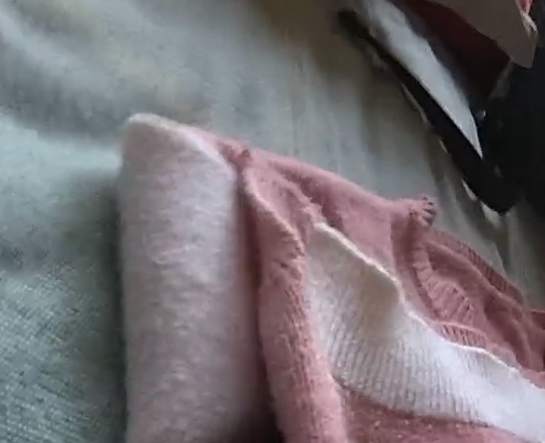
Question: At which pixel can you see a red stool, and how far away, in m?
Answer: red stool not found

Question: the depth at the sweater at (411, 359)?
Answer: 0.164 metres

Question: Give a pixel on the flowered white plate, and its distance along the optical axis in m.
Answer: not found

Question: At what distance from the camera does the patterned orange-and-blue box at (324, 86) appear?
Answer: not in view

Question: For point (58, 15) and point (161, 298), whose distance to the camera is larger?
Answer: point (58, 15)

